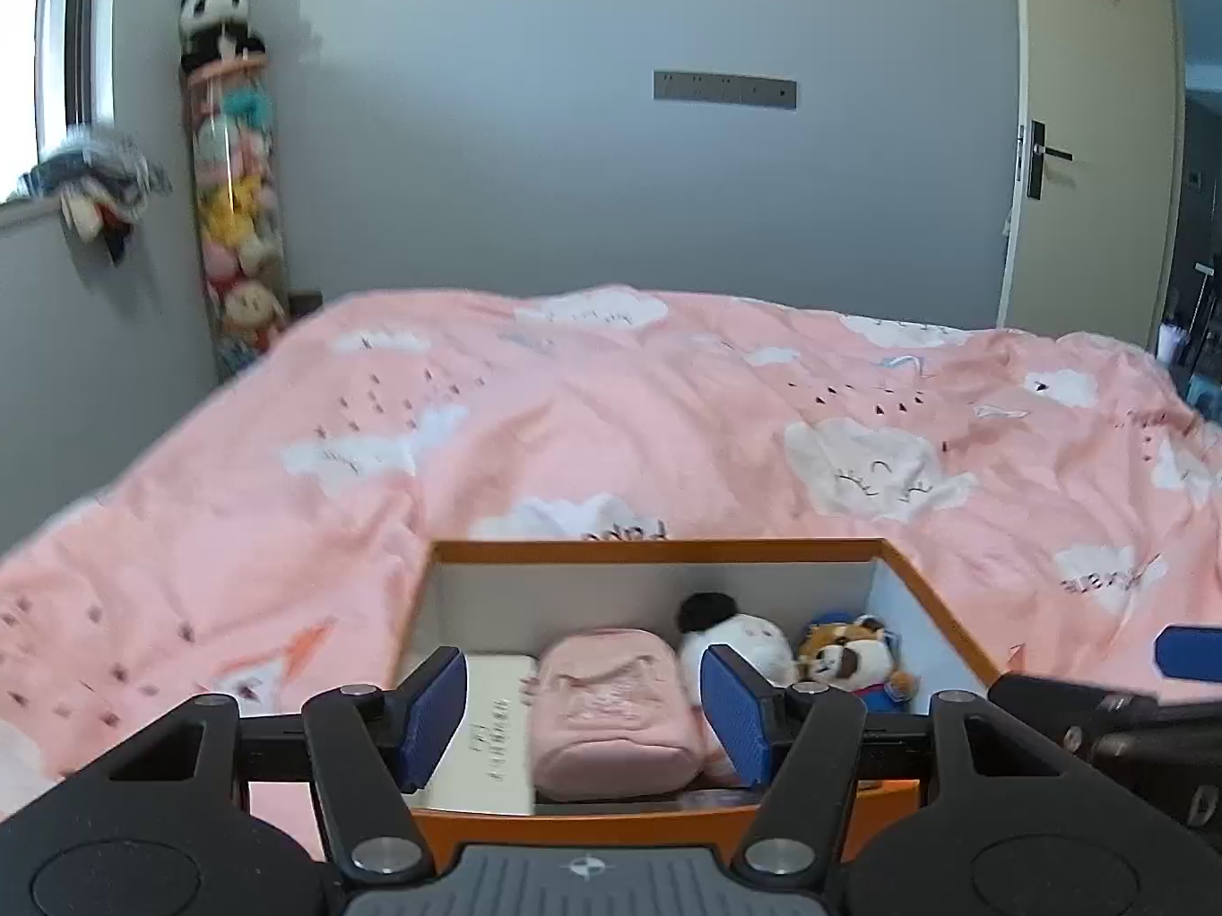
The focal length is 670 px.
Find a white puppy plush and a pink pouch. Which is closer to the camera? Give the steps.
White puppy plush: pixel (709, 620), depth: about 39.1 cm
Pink pouch: pixel (610, 730), depth: about 33.6 cm
Depths: 33.6 < 39.1
Answer: pink pouch
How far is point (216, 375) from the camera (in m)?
1.974
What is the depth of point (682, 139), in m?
1.767
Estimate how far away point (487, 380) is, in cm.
84.6
